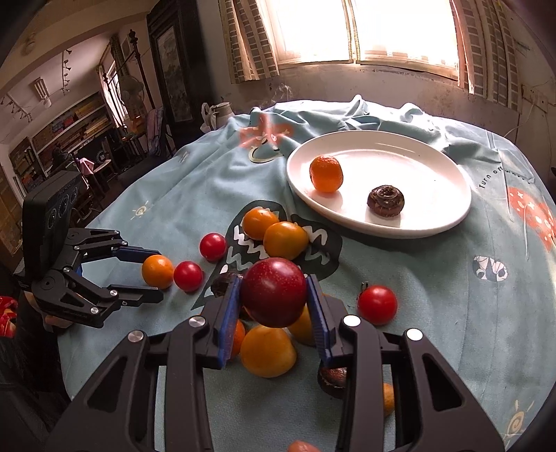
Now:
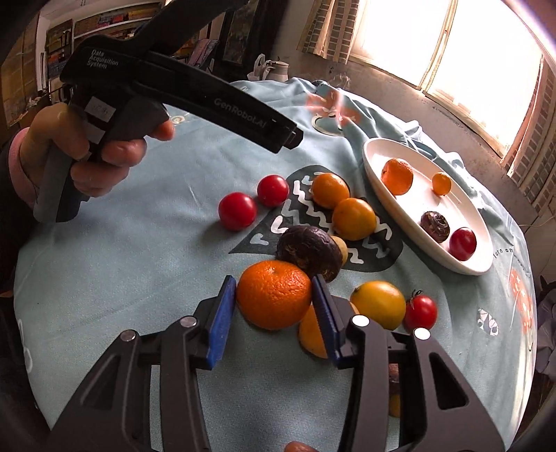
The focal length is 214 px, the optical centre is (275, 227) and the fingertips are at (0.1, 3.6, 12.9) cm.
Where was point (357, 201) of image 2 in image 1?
[280, 224]
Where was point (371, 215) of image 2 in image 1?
[297, 231]
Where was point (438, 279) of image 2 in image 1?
[400, 256]
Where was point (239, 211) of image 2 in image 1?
[187, 277]
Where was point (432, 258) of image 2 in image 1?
[386, 238]
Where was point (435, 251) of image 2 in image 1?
[381, 232]
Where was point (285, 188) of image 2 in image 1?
[220, 241]
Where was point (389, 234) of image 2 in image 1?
[324, 238]
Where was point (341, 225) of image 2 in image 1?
[270, 253]
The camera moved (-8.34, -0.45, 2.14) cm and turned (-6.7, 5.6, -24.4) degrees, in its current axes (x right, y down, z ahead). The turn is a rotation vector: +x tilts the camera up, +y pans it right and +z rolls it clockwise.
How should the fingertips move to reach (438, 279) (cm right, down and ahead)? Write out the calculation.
Match in image 1: (400, 256)
Lens distortion: too large to triangulate
Estimated depth: about 16.5 cm
Right of the camera: about 16.5 cm
Down from the camera: about 5.3 cm
Offset = (right, down, depth) - fingertips = (16.5, 5.3, 16.5) - (0.1, 3.6, 12.9) = (16.4, 1.7, 3.6) cm
Between the fingers? no
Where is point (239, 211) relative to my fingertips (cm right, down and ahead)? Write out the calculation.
Match in image 1: (187, 277)
Lens distortion: too large to triangulate
Estimated depth: about 15.9 cm
Right of the camera = (x - centre x) * depth / focal length = (239 - 275) * 15.9 / 214 = -2.7 cm
Down from the camera = (y - centre y) * depth / focal length = (211 - 227) * 15.9 / 214 = -1.2 cm
Offset = (right, down, depth) - fingertips = (-2.7, -1.2, 15.9) - (0.1, 3.6, 12.9) = (-2.8, -4.8, 3.0) cm
Between the fingers? no
